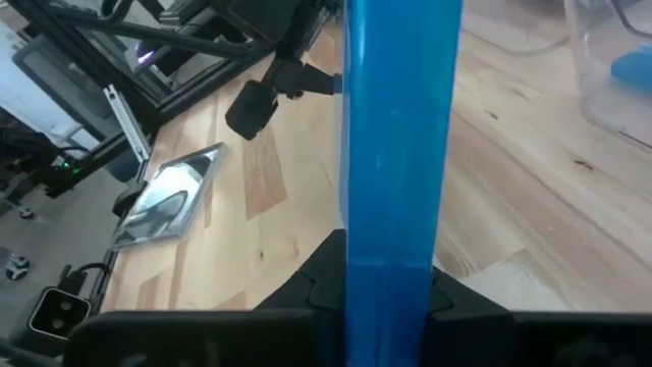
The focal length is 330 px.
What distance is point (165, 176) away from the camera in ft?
1.54

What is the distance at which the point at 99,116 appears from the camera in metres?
1.86

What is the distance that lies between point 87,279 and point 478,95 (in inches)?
17.39

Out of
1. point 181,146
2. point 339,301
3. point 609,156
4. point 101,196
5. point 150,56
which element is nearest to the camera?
point 339,301

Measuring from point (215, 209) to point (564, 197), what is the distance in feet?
1.02

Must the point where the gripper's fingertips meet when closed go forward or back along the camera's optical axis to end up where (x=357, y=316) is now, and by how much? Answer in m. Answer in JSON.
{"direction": "back", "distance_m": 0.048}

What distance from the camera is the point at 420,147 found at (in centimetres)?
5.2

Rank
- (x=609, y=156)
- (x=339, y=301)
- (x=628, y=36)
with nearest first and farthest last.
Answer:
(x=339, y=301)
(x=609, y=156)
(x=628, y=36)

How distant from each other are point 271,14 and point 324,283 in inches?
8.28

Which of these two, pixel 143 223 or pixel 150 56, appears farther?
pixel 150 56

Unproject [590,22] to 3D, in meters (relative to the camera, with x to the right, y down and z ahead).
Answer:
(0.216, -0.133, 0.270)

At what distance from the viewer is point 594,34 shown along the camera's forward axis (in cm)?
26.1

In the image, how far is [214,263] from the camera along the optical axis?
303 millimetres

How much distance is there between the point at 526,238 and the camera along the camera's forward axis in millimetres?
185

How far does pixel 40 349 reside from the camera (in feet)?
0.93

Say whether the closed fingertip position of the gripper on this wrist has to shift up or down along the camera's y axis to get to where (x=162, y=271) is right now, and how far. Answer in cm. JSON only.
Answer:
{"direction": "down", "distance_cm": 6.8}

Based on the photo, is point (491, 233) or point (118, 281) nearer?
point (491, 233)

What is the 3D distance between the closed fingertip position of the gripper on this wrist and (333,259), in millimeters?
28

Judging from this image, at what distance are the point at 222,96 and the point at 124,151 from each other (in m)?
0.25

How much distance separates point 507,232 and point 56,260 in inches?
143.87

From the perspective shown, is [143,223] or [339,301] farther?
[143,223]

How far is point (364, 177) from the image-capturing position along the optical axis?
0.182 ft

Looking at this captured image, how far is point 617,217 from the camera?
0.558 feet

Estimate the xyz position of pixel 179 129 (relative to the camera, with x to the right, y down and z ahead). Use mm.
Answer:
(-262, -100, 591)

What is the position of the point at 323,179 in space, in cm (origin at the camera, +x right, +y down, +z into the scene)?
(-0.3, -0.5, 30.7)

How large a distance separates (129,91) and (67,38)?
0.377 ft

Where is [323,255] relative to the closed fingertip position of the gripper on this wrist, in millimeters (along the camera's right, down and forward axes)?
(-11, -1, -24)
